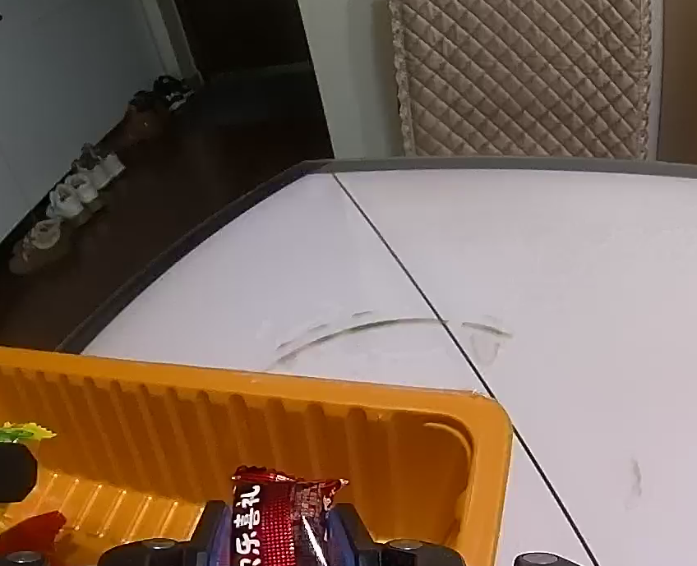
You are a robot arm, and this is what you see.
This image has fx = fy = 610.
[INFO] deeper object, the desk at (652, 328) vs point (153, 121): point (153, 121)
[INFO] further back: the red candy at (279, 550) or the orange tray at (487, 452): the orange tray
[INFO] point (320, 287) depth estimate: 37.3cm
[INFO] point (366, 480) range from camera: 22.2cm
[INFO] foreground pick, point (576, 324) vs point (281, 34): point (576, 324)
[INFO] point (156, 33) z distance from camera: 278.2cm
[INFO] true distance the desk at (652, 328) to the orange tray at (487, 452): 17.4cm
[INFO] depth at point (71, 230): 202.6cm
